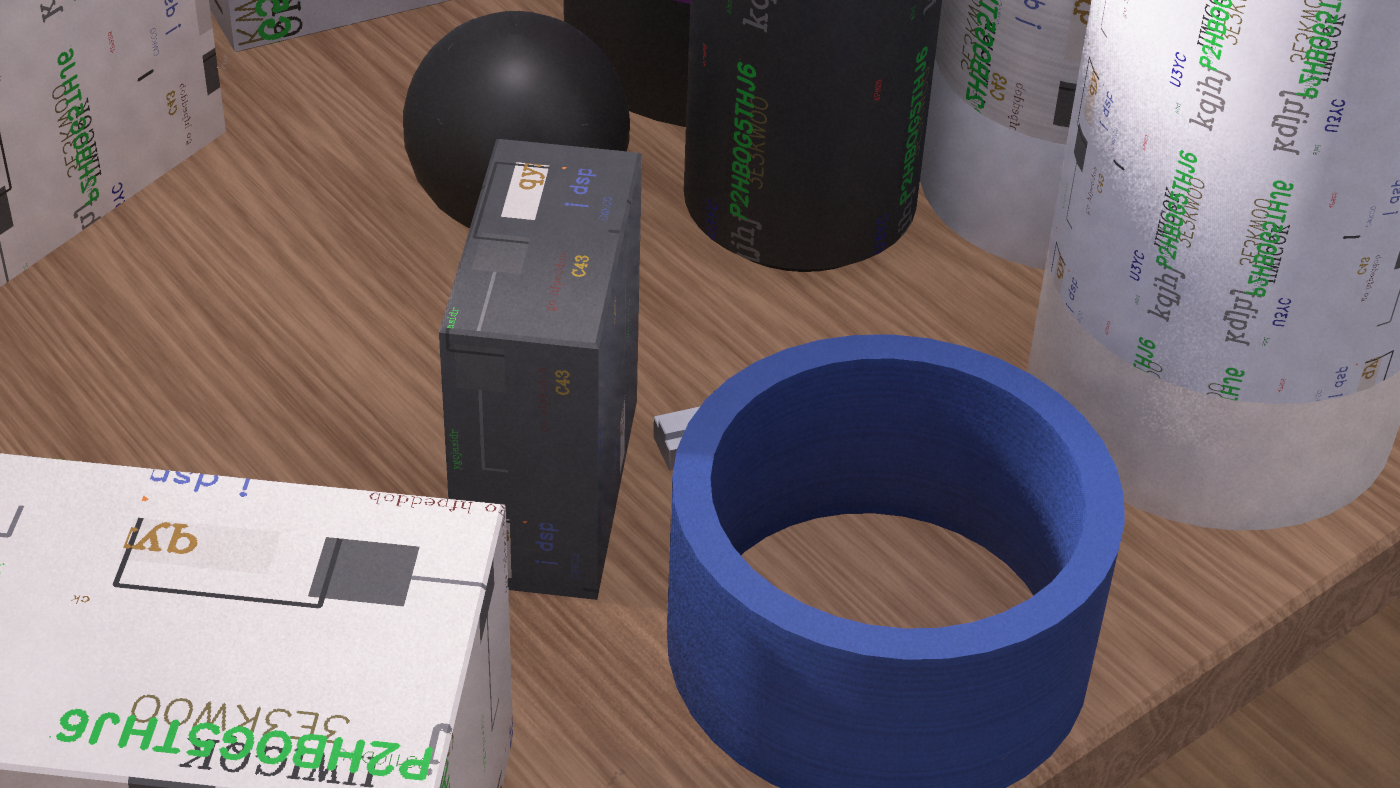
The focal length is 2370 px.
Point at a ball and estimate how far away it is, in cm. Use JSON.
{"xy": [507, 100], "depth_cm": 56.6}
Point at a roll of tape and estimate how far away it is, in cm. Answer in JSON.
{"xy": [907, 461], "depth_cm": 52.7}
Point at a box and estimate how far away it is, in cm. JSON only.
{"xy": [546, 356], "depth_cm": 46.9}
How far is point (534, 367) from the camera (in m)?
0.471
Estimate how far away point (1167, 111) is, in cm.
47.6
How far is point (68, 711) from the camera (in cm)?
40.3
